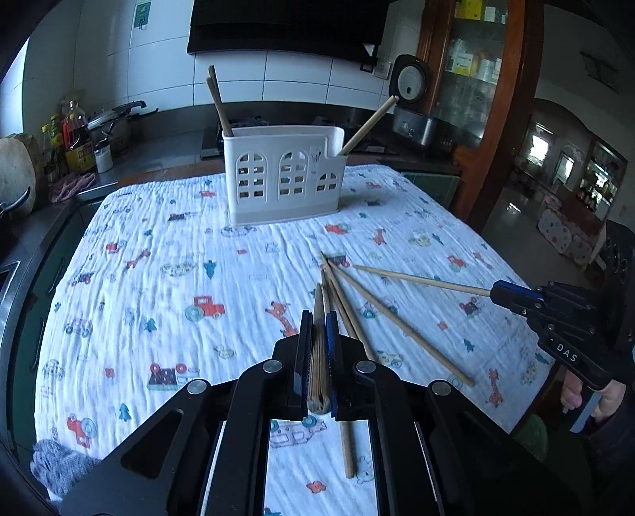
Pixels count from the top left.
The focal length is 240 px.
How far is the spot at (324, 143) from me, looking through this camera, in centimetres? ~33.4 centimetres.
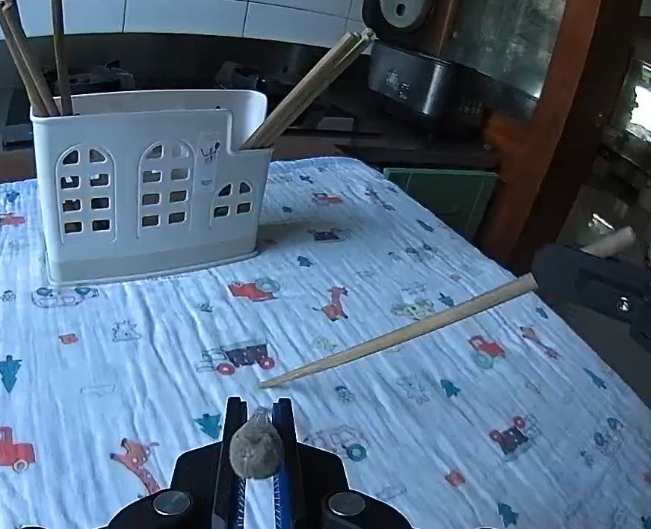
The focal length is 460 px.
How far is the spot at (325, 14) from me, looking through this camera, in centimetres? ~123.7 centimetres.
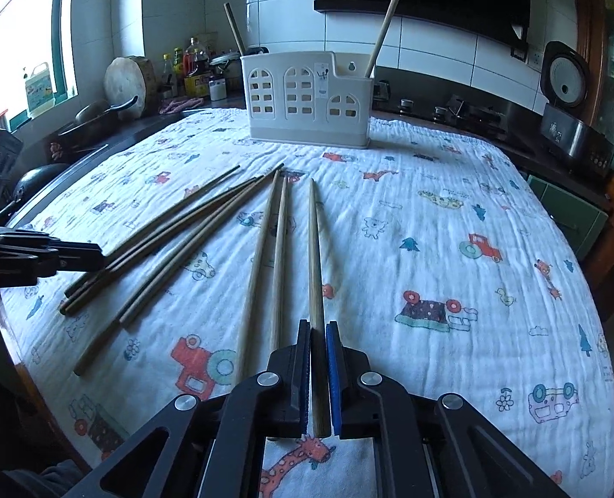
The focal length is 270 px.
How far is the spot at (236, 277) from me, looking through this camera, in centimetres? ~17.6 centimetres.
